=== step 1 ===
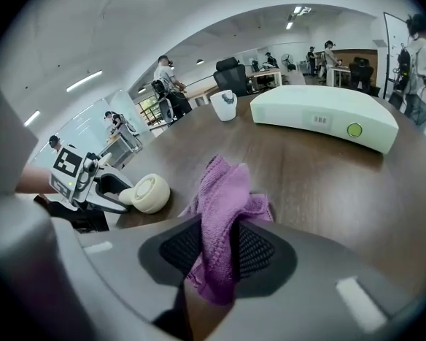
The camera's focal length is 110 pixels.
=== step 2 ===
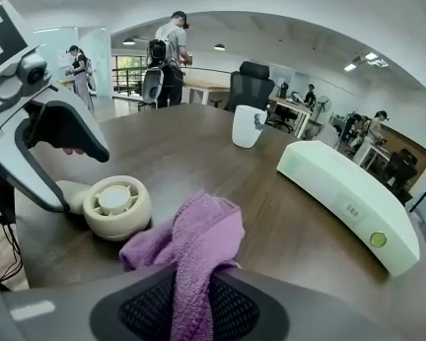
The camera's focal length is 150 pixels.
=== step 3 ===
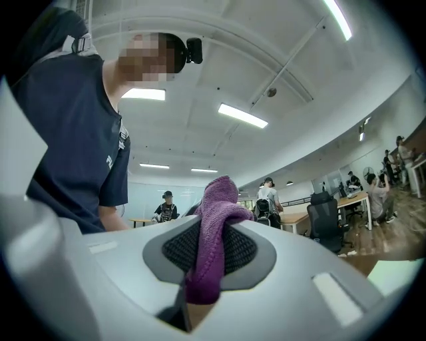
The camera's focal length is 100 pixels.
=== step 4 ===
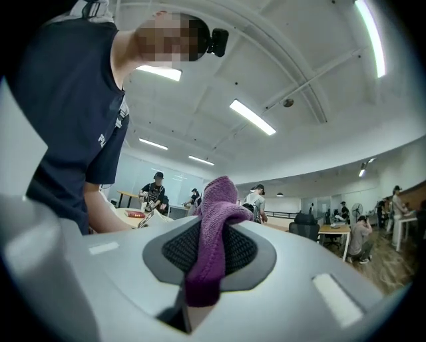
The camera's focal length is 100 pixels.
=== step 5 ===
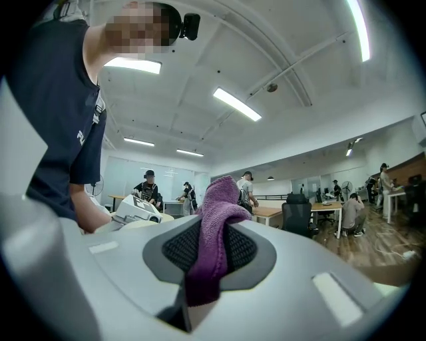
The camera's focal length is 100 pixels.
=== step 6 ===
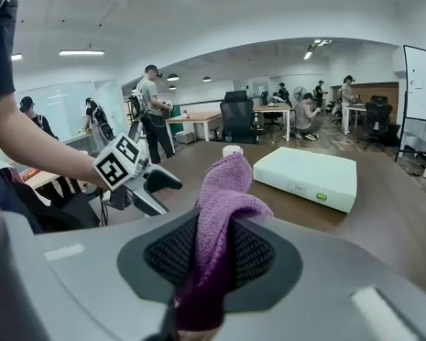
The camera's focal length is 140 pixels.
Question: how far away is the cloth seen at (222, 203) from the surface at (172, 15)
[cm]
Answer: 452.2 cm

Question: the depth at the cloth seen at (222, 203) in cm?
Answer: 9.6 cm

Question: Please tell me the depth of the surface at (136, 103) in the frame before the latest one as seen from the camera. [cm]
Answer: 258.8 cm

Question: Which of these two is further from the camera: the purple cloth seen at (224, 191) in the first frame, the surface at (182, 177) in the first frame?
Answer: the surface at (182, 177) in the first frame

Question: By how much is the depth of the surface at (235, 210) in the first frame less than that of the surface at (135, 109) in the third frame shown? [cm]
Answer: 230.3 cm

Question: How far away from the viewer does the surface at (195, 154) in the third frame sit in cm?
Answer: 487.1 cm

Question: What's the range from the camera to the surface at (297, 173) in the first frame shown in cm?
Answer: 13.8 cm

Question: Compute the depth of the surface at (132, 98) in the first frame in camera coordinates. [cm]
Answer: 382.7 cm

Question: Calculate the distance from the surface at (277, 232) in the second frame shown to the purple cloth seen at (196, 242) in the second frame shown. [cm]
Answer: 13.9 cm

